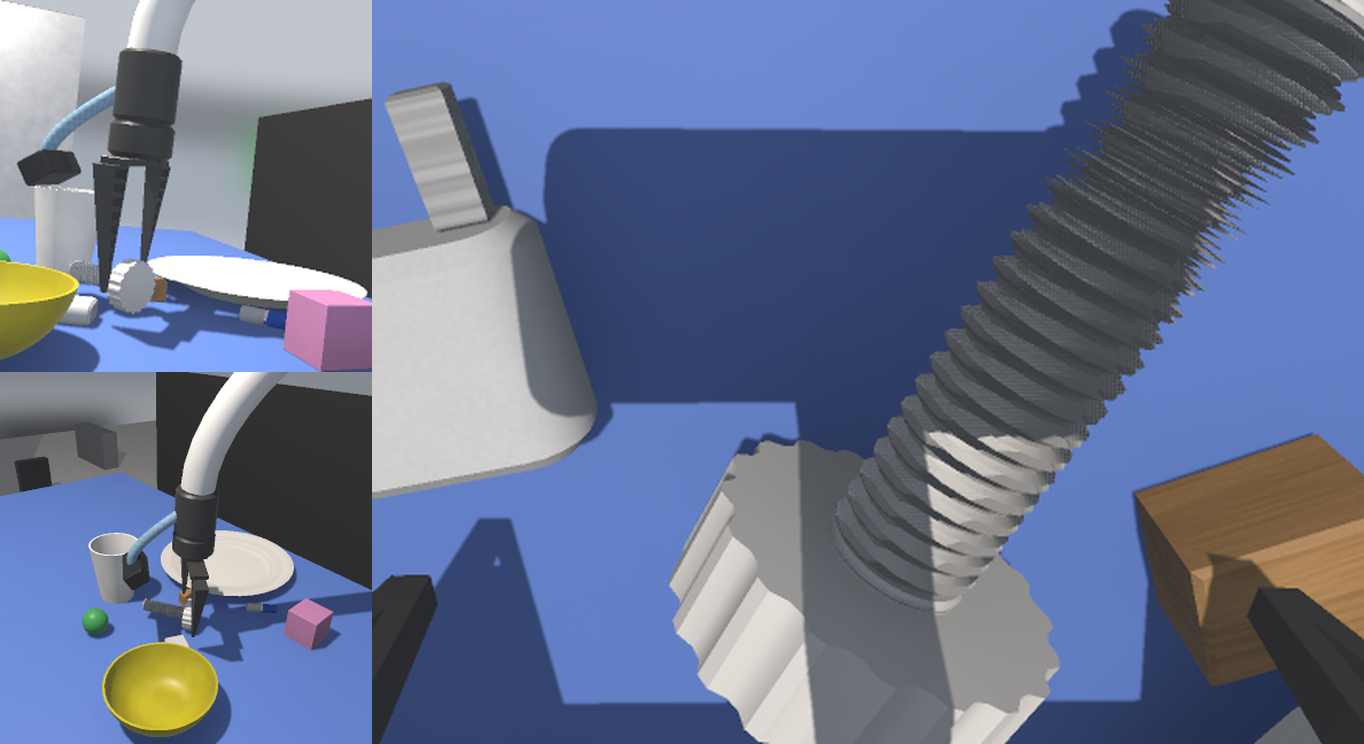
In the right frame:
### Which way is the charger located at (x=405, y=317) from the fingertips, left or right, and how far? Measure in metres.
Left 0.05 metres

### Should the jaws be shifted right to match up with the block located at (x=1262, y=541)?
Yes

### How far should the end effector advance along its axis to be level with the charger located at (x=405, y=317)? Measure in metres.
0.01 metres

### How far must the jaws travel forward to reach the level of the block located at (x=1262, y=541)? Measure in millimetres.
14 millimetres

